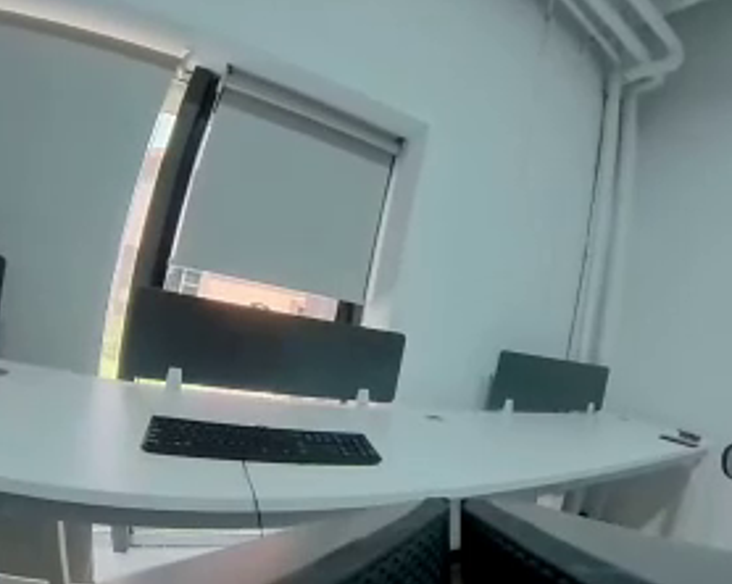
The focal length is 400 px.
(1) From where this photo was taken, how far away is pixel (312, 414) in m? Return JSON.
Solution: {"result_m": 1.04}
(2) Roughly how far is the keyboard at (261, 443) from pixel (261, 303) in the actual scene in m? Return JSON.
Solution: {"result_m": 0.78}
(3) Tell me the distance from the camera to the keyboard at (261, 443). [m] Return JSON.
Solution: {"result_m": 0.73}
